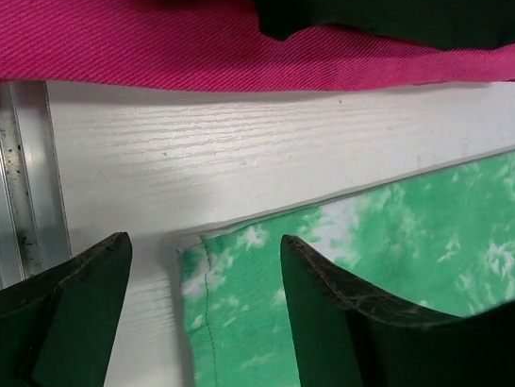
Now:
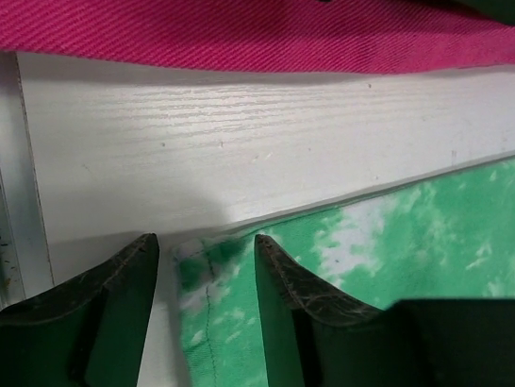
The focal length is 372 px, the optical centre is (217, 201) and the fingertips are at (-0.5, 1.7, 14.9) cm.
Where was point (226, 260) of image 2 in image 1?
[221, 252]
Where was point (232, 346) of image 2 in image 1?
[229, 330]
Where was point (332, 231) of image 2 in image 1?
[313, 227]
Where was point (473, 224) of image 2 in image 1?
[441, 221]
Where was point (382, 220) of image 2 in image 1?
[357, 217]
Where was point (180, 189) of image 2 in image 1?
[180, 191]
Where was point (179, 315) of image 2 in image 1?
[182, 300]
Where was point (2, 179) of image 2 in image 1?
[29, 187]
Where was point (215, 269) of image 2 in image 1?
[212, 260]
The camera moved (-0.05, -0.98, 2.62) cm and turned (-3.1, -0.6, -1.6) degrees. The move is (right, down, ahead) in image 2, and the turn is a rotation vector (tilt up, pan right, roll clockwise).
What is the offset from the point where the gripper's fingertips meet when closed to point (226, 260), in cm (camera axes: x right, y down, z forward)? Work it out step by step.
Match in image 1: (221, 252)
Lens distortion: small
Corrected for the turn = (221, 252) rotated by (3.1, 0.6, 1.6) degrees = (224, 232)
Parallax in y = 232 − 260 = -28 px
Pixels from centre = 232 − 201 = 31 px
Depth = (focal length × move down − pixels from centre × move ahead) / parallax = (372 × (-0.98) − 31 × 2.62) / (-28) = (-364.56 − 81.22) / (-28) = -445.78 / (-28) = 15.9 cm
Right of the camera = (x − centre x) × depth / focal length = (226 − 217) × 15.9 / 372 = 0.4 cm
Down from the camera = (y − centre y) × depth / focal length = (260 − 201) × 15.9 / 372 = 2.5 cm
From the fingertips = (right, down, depth) − fingertips = (0.4, 2.5, 15.9) − (-0.5, 1.7, 14.9) = (0.9, 0.8, 1.0) cm
Between the fingers? maybe
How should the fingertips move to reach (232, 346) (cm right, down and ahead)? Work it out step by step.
Match in image 1: (229, 330)
Lens distortion: small
Corrected for the turn = (229, 330) rotated by (3.1, 0.6, 1.6) degrees = (229, 308)
Parallax in y = 308 − 346 = -38 px
Pixels from centre = 308 − 201 = 107 px
Depth = (focal length × move down − pixels from centre × move ahead) / parallax = (372 × (-0.98) − 107 × 2.62) / (-38) = (-364.56 − 280.34) / (-38) = -644.9 / (-38) = 17.0 cm
Right of the camera = (x − centre x) × depth / focal length = (232 − 217) × 17.0 / 372 = 0.7 cm
Down from the camera = (y − centre y) × depth / focal length = (346 − 201) × 17.0 / 372 = 6.6 cm
From the fingertips = (right, down, depth) − fingertips = (0.7, 6.6, 17.0) − (-0.5, 1.7, 14.9) = (1.2, 4.9, 2.1) cm
Between the fingers? no
